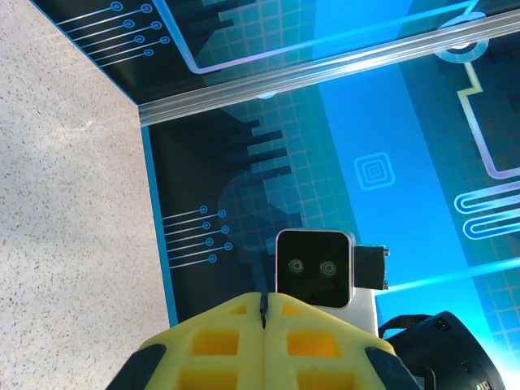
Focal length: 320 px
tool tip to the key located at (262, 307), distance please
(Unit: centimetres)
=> About 1.5 cm straight-line.
